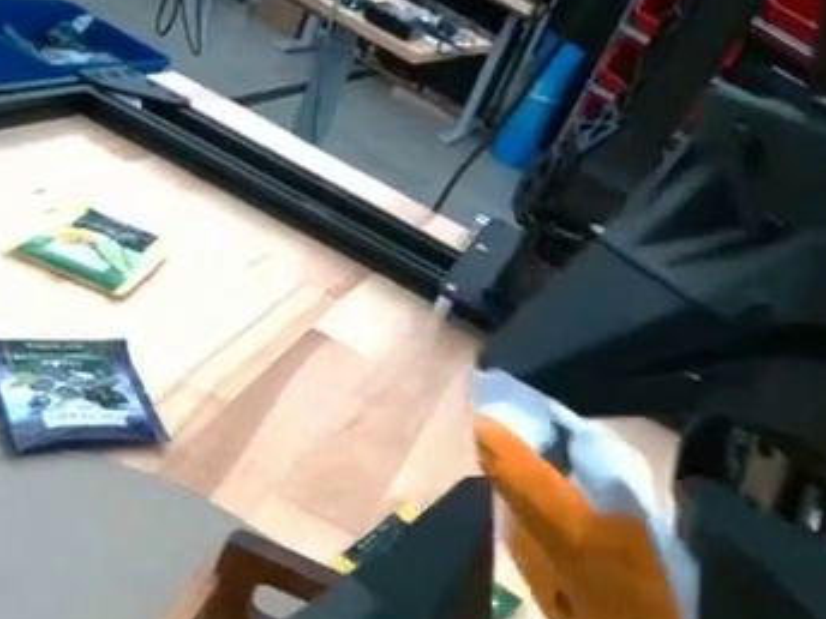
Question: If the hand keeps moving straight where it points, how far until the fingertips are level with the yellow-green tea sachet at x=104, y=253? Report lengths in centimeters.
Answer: 34.5cm

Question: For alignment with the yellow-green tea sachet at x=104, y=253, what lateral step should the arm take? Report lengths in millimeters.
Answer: 249mm left

